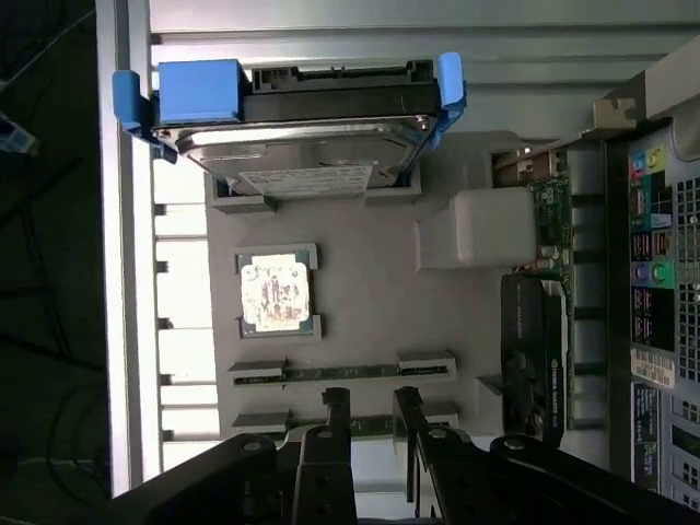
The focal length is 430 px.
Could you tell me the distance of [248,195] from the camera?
0.257 metres

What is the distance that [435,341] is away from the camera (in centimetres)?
29.3

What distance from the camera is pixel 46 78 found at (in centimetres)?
113.6

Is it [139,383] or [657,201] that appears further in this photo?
[139,383]

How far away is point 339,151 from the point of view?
0.170 meters

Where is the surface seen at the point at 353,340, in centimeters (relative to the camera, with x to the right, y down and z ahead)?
(0.3, 4.9, 29.3)

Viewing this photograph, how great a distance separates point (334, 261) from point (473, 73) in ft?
0.542

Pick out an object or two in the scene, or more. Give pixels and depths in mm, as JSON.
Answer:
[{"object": "ram", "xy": [372, 424], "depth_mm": 290}, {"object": "gray tray", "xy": [361, 295], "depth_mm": 293}, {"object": "upright dark card", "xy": [536, 350], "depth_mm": 230}, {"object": "square CPU", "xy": [273, 293], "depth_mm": 279}, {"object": "hard drive", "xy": [301, 131], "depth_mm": 149}]

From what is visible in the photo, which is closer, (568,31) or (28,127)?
(568,31)

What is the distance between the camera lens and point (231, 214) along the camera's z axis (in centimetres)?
29.4

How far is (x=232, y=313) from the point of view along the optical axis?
29.3 centimetres

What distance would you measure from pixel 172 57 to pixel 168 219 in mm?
114

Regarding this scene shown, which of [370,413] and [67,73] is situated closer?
[370,413]

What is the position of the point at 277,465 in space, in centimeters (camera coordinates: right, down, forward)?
(-1.7, 4.6, 10.0)

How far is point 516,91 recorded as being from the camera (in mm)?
301

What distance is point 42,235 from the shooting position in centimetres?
112.1

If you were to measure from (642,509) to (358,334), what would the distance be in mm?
222

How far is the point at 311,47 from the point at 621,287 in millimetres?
268
